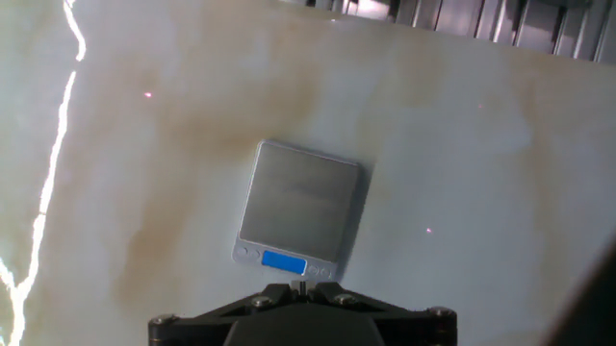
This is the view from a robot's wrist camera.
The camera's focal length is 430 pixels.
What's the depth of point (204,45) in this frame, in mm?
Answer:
Roughly 433 millimeters from the viewpoint.
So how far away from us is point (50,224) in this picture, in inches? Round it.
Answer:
Somewhere near 18 inches.
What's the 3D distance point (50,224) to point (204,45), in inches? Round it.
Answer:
roughly 10 inches
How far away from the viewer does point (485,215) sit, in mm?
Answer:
The camera is 432 millimeters from point (485,215).
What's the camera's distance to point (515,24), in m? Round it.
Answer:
It's roughly 0.42 meters from the lens.
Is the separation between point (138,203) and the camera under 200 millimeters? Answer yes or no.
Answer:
No
